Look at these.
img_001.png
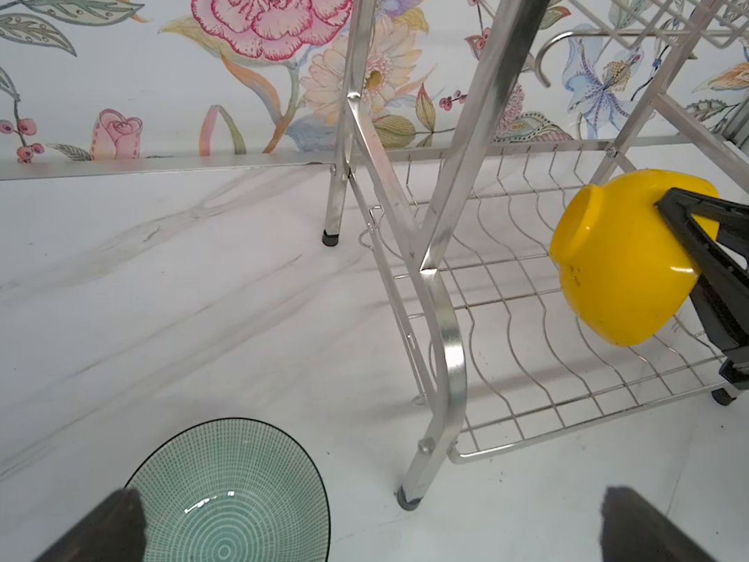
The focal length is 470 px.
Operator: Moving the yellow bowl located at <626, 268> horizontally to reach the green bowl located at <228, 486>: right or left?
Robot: left
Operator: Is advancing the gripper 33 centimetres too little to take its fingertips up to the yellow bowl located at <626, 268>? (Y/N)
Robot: N
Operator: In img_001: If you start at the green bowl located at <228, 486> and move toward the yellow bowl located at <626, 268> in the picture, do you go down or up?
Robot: up
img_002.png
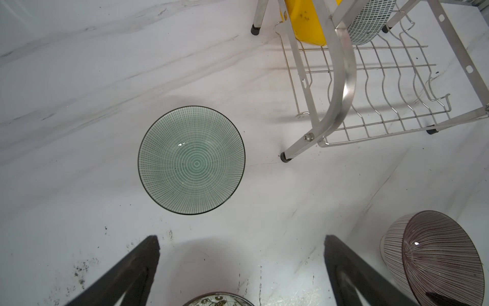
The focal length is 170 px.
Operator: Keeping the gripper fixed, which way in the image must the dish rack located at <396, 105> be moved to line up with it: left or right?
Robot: left
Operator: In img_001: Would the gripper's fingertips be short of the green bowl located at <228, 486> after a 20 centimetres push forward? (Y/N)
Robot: N
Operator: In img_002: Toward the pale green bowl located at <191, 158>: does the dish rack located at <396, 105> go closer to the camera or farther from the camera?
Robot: closer
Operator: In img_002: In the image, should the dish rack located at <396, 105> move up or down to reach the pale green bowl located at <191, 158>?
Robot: down
